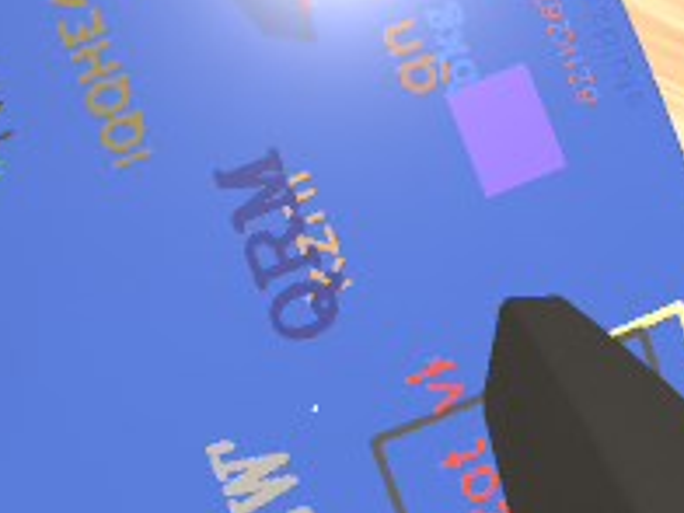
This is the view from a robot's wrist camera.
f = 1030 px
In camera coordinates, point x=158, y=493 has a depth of 4.8 inches.
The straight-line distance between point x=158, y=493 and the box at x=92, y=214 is 1.4 inches.
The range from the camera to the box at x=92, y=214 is 4.7 inches.
